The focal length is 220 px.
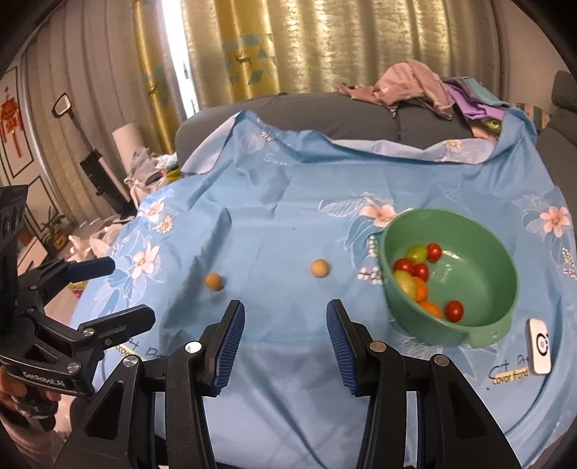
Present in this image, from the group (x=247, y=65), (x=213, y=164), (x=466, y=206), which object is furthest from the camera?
(x=247, y=65)

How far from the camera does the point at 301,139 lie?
0.57 metres

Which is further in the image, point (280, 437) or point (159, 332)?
point (159, 332)

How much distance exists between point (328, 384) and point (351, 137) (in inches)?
24.24

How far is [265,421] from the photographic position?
0.572 feet

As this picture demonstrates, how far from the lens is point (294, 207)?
1.353ft

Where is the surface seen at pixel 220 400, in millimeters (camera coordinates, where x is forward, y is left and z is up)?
(192, 73, -167)

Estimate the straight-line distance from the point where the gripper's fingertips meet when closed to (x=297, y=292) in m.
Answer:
0.18

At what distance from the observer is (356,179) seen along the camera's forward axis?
510mm

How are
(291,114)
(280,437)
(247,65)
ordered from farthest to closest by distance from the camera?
(247,65), (291,114), (280,437)

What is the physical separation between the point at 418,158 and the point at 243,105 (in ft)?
1.87

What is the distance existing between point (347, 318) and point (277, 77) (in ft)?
3.76

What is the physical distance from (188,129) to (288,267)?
2.143ft

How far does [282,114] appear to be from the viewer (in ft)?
1.91

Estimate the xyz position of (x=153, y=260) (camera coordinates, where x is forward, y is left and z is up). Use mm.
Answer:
(382, 265, -26)

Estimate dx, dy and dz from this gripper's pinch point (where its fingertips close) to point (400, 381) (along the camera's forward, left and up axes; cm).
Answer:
(-7.3, -3.6, -0.8)

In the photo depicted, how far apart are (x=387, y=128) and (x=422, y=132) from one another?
114 mm

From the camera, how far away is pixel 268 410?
18.0 cm

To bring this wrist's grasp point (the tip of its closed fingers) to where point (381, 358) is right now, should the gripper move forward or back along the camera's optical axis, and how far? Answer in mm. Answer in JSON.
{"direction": "back", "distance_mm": 61}

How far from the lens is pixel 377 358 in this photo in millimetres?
69

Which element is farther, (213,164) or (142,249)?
(213,164)

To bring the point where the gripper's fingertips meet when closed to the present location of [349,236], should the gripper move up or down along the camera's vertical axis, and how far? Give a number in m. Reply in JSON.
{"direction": "up", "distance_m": 0.054}

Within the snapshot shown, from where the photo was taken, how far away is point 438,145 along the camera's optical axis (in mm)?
470

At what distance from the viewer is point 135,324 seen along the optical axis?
0.10 meters

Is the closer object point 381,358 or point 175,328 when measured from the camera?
point 381,358

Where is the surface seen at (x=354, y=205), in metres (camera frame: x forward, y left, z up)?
(0.389, -0.123, 0.077)

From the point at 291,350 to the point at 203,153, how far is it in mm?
666
